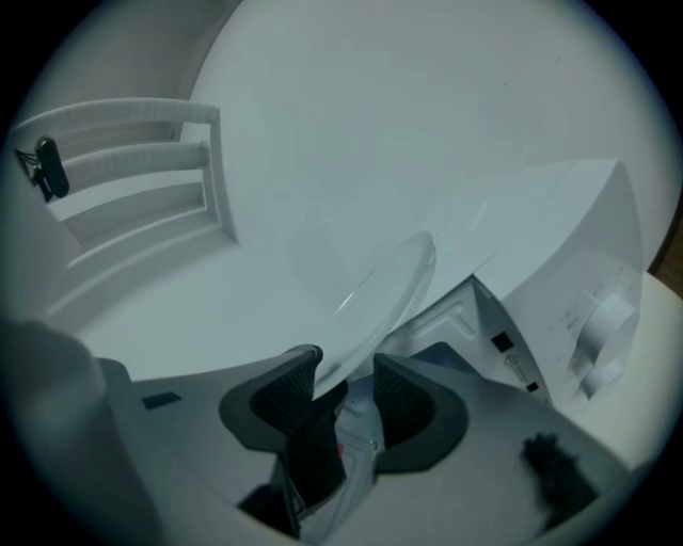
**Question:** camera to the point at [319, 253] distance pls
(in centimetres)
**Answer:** 52.7 centimetres

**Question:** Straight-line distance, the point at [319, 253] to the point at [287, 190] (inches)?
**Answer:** 9.2 inches

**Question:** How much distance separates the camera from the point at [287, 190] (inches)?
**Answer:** 18.7 inches

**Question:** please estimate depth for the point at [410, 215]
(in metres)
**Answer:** 0.367 metres

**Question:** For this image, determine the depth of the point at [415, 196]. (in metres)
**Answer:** 0.344 metres

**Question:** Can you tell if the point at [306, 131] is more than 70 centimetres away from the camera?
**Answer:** no

